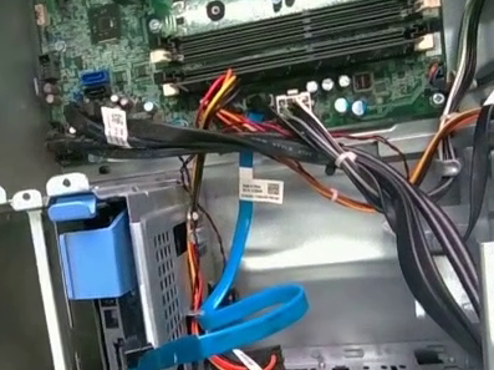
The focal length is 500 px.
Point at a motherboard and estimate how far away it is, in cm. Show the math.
Pixel: (321, 14)
Opposite edges: (37, 26), (442, 26)
Span in the image = 442 - 37 = 405 px
Actual span ≈ 24.3 cm
Distance from the camera = focal length * actual span / span in the image = 500 * 24.3 / 405 = 30.0 cm
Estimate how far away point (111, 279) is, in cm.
18.7
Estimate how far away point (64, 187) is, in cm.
18.5
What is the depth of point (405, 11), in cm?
26.7
